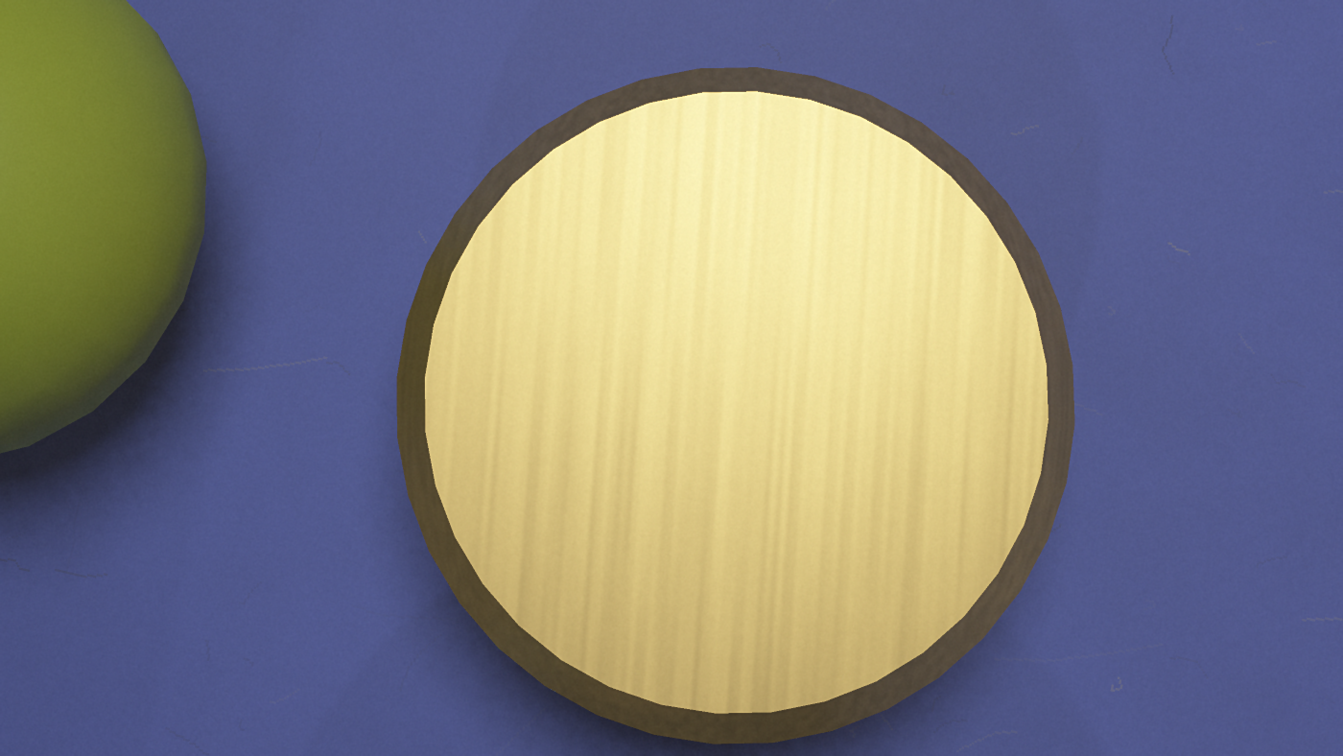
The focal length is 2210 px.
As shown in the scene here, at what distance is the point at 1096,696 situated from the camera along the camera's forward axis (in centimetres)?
30.4

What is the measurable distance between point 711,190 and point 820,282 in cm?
1.8

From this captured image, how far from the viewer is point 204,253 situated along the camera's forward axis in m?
0.309

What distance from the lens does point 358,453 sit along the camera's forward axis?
0.307 m

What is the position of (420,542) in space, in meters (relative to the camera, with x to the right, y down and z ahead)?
(-0.035, 0.023, 0.306)

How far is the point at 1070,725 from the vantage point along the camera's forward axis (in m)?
0.304

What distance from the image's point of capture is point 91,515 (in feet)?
1.005

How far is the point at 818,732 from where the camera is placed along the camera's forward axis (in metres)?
0.273

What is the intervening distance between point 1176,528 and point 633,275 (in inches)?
3.46

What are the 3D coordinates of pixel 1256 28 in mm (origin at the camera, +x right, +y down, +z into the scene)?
(83, -49, 312)

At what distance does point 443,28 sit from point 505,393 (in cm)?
6.6

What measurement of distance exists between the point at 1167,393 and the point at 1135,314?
0.012m

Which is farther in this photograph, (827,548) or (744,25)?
(744,25)

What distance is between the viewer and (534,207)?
27.4 cm

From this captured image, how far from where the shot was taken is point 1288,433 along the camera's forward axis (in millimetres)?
307

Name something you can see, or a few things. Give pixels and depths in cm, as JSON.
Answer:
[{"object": "can", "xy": [735, 405], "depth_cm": 27.2}]
